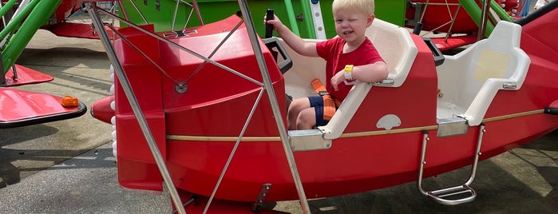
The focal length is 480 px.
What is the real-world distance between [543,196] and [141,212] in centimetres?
212

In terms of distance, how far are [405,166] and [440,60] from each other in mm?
653

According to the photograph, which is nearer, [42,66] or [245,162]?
[245,162]

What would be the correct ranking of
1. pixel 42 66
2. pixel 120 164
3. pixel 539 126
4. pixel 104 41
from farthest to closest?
pixel 42 66 → pixel 539 126 → pixel 120 164 → pixel 104 41

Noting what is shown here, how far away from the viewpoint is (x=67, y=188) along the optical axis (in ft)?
8.58

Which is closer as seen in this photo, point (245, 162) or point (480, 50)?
point (245, 162)

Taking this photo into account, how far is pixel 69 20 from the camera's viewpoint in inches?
376

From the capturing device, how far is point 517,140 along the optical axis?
7.57ft

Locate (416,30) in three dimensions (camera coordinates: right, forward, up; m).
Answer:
(0.76, 2.63, 0.42)

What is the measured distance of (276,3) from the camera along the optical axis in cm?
418

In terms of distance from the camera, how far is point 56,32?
6430 mm

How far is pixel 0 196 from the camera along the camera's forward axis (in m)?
2.51

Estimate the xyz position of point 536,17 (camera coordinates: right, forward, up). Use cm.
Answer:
(137, 254, 47)

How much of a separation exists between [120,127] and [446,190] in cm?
144

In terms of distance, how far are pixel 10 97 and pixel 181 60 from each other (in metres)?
1.80

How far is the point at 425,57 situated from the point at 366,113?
364mm

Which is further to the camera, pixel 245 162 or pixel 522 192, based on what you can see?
pixel 522 192

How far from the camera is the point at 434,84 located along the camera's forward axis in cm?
197

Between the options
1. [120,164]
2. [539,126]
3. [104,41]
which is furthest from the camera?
[539,126]

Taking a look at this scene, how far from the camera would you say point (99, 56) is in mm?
6215

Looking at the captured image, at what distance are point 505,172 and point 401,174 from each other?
3.90 ft

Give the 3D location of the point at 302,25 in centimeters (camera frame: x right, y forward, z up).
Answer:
(21, 426, 72)

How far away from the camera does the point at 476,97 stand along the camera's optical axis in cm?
216
